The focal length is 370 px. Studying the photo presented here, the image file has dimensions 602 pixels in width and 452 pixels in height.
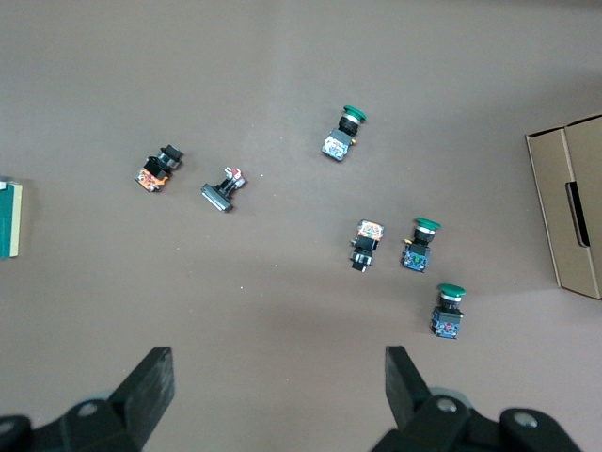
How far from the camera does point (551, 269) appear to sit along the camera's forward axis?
56.2cm

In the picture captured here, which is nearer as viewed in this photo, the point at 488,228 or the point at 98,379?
the point at 488,228

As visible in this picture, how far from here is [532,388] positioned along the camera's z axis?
22.68 inches

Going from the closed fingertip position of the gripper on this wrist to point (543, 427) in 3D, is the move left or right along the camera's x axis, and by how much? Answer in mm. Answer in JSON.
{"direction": "right", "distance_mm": 72}

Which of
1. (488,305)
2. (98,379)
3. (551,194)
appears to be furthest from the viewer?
(98,379)

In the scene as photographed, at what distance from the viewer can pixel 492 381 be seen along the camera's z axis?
1.900ft

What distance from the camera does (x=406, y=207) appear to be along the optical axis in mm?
569

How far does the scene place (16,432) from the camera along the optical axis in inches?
3.81

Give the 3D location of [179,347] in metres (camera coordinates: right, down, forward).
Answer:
(-0.207, 0.199, 0.605)

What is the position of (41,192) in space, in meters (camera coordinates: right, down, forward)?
(-0.435, -0.058, 0.600)

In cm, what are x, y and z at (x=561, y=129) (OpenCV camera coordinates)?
(33.9, -12.9, 47.4)

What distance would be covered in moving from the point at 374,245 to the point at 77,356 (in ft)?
1.755

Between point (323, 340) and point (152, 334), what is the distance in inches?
11.20

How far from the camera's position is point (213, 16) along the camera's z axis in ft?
1.860

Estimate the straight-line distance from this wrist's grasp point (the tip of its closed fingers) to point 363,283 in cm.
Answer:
43.1

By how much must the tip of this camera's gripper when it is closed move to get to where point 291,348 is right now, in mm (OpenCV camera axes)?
(-9, 139, 431)

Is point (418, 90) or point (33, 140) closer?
point (418, 90)

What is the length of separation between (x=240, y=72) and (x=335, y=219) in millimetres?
275

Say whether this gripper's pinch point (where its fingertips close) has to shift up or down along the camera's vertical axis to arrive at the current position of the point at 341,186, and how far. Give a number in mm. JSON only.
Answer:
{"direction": "up", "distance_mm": 123}

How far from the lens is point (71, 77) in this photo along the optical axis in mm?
585

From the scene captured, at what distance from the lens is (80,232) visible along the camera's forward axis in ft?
1.973

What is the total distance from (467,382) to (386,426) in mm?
150

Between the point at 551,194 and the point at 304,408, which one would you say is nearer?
the point at 551,194

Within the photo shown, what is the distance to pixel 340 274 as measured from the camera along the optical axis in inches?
22.89

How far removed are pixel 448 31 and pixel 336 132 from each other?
23.1 centimetres

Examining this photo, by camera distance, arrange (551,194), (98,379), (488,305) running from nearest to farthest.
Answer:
1. (551,194)
2. (488,305)
3. (98,379)

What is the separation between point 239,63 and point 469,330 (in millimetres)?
557
